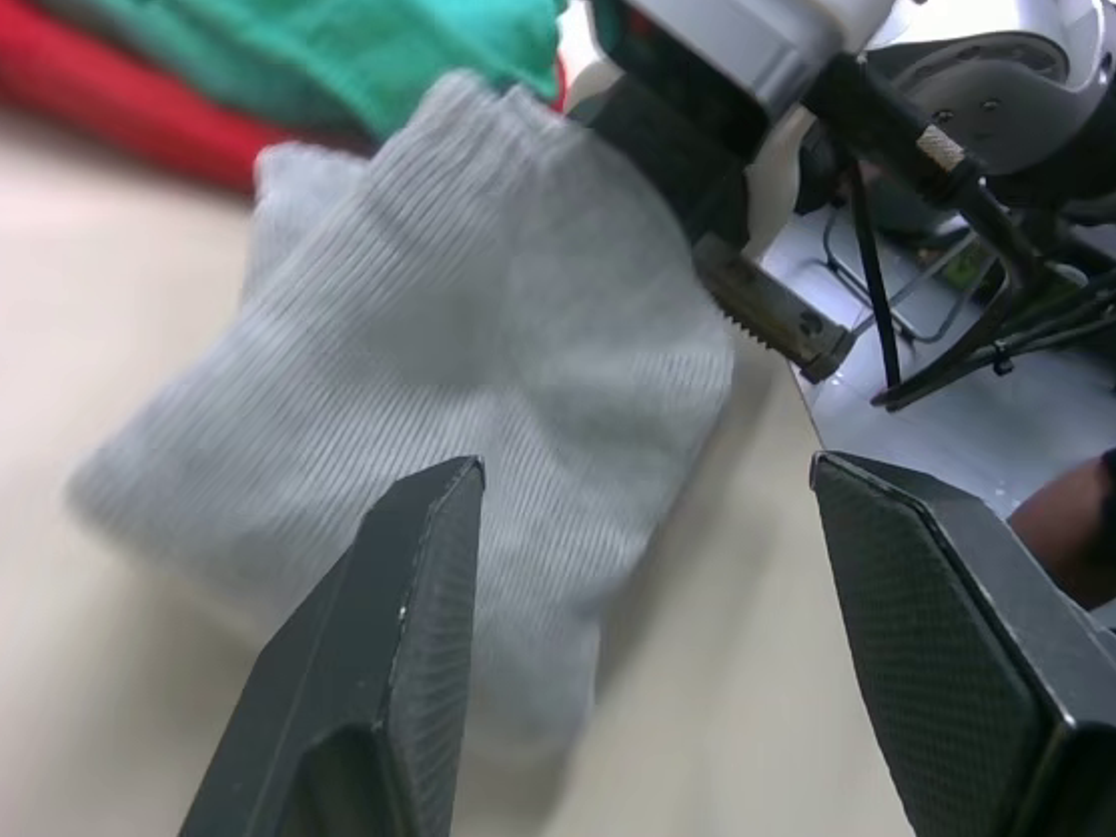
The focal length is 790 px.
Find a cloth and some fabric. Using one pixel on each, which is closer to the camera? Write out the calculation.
Cloth: pixel (315, 31), depth ≈ 22.5 cm
Fabric: pixel (485, 295), depth ≈ 14.0 cm
Comparison: 14.0 < 22.5
Closer: fabric
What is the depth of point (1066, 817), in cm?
5.7
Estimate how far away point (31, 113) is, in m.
0.210
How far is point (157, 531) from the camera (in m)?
0.110
